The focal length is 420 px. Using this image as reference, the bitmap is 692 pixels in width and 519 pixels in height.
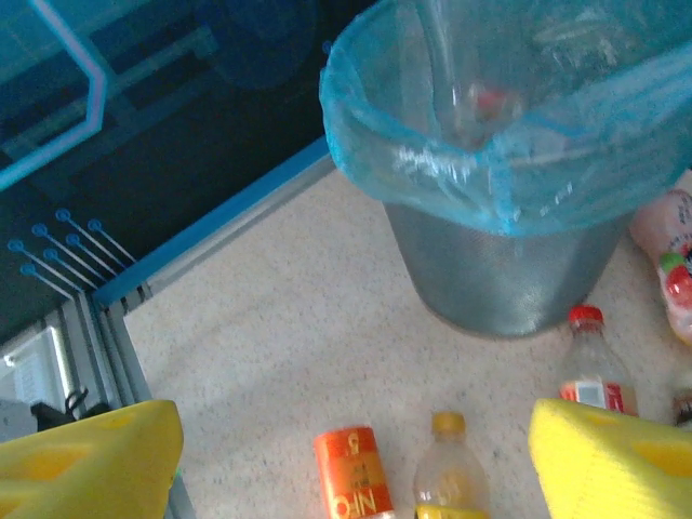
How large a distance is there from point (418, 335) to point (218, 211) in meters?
0.418

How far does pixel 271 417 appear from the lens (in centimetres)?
47.6

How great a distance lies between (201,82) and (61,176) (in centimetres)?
22.8

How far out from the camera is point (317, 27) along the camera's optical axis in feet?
2.091

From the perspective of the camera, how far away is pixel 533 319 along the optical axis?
41.2 cm

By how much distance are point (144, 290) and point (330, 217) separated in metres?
0.318

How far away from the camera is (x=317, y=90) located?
0.702 meters

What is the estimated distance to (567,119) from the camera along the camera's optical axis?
22.0 centimetres

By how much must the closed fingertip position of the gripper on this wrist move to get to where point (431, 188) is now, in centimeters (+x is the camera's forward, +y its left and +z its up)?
(16.4, -5.0, 8.0)

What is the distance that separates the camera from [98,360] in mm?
590

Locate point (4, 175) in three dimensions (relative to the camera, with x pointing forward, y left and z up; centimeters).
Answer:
(52.4, 42.9, 11.0)

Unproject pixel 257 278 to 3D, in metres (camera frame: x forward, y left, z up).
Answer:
(0.598, 0.127, -0.021)

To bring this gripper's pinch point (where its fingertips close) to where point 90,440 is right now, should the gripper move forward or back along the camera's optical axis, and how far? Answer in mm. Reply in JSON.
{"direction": "back", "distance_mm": 22}

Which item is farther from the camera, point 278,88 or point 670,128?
point 278,88

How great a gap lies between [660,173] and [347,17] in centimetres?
55.6

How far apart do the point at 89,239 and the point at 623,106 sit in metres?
0.679

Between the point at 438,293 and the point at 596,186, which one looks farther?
the point at 438,293

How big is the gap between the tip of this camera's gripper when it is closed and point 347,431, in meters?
0.317

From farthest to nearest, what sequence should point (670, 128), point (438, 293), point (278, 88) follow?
point (278, 88) > point (438, 293) > point (670, 128)

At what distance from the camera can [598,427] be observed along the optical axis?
7.4 cm

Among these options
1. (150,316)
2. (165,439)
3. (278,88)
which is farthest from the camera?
(278,88)

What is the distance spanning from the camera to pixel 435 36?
1.272 feet

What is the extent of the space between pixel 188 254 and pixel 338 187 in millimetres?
267

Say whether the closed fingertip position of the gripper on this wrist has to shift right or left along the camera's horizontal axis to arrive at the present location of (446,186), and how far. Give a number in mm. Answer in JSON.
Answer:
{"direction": "right", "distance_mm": 56}

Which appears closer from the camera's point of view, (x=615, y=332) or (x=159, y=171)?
(x=615, y=332)

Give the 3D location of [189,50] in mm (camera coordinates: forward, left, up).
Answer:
(558, 210, 284)

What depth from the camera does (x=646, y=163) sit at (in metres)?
0.232
